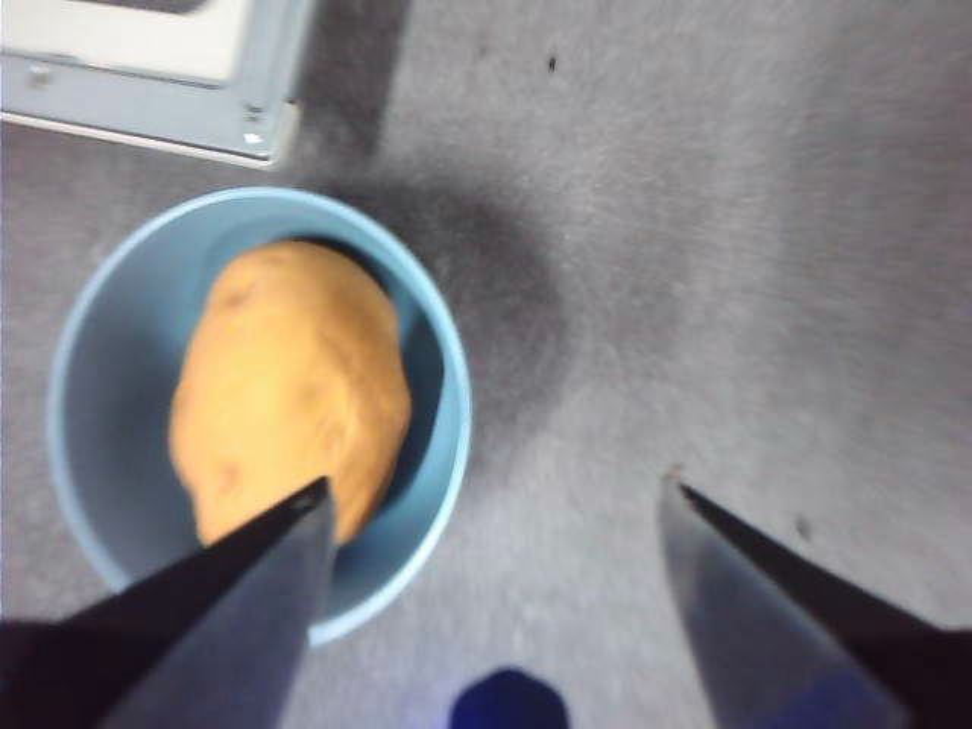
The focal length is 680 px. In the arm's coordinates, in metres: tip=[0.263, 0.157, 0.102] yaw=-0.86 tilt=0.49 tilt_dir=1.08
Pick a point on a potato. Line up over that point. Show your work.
Potato: pixel (292, 394)
Where the gripper would land: (547, 466)
Gap right in the picture ≈ -0.061 m
Gap up in the picture ≈ 0.021 m
Picture right, in the arm's axes = (cos(yaw), sin(yaw)) = (cos(-0.86), sin(-0.86)) = (0.652, -0.758)
Picture up, in the arm's axes = (-sin(yaw), cos(yaw)) = (0.758, 0.652)
Move = gap right × picture right + gap up × picture up = -0.061 × (0.652, -0.758) + 0.021 × (0.758, 0.652) = (-0.024, 0.060) m
New position = tip + move = (0.263, 0.157) + (-0.024, 0.060) = (0.239, 0.217) m
Distance to move = √((-0.024)² + 0.060²) = 0.065 m
Lined up before the move (within 0.02 m)? 0.065 ≥ 0.02, so no
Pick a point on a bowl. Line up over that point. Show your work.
Bowl: pixel (123, 497)
Where the gripper would land: (547, 466)
Gap right in the picture ≈ -0.123 m
Gap up in the picture ≈ -0.010 m
Picture right, in the arm's axes = (cos(yaw), sin(yaw)) = (cos(-0.86), sin(-0.86)) = (0.652, -0.758)
Picture up, in the arm's axes = (-sin(yaw), cos(yaw)) = (0.758, 0.652)
Move = gap right × picture right + gap up × picture up = -0.123 × (0.652, -0.758) + (-0.010) × (0.758, 0.652) = (-0.088, 0.087) m
New position = tip + move = (0.263, 0.157) + (-0.088, 0.087) = (0.175, 0.244) m
Distance to move = √((-0.088)² + 0.087²) = 0.124 m
Lined up before the move (within 0.02 m)? 0.124 ≥ 0.02, so no
